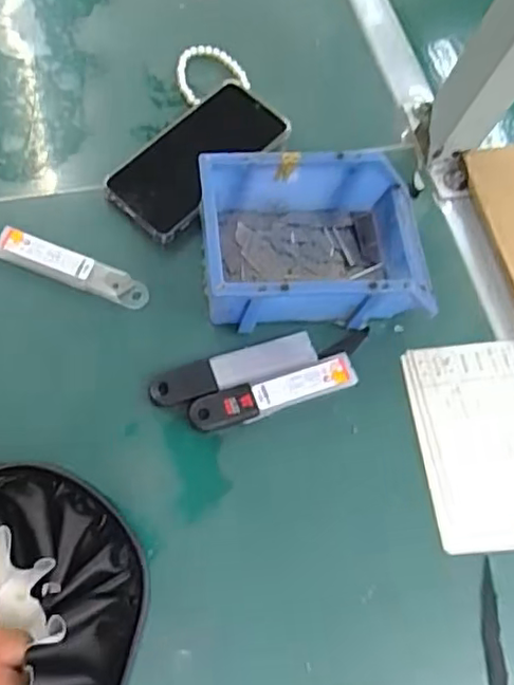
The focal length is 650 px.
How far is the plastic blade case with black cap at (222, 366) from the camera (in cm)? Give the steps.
Edge pixels: (149, 396), (312, 344)
Actual span parallel to the image plane ≈ 12.8 cm
Span in the image = √((312 − 149)² + (396 − 344)²) = 171 px
Depth = focal length × actual span ÷ span in the image = 650 × 12.8 ÷ 171 = 48.7 cm
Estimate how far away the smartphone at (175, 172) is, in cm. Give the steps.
Edge pixels: (130, 218), (259, 100)
Actual span parallel to the image plane ≈ 14.9 cm
Span in the image = √((259 − 130)² + (218 − 100)²) = 175 px
Depth = focal length × actual span ÷ span in the image = 650 × 14.9 ÷ 175 = 55.3 cm
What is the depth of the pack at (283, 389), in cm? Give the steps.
Edge pixels: (189, 421), (354, 369)
Actual span parallel to the image plane ≈ 12.7 cm
Span in the image = √((354 − 189)² + (421 − 369)²) = 173 px
Depth = focal length × actual span ÷ span in the image = 650 × 12.7 ÷ 173 = 47.7 cm
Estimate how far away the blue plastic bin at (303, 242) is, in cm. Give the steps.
Edge pixels: (202, 244), (422, 245)
Actual span parallel to the image plane ≈ 16.9 cm
Span in the image = √((422 − 202)² + (245 − 244)²) = 220 px
Depth = focal length × actual span ÷ span in the image = 650 × 16.9 ÷ 220 = 49.9 cm
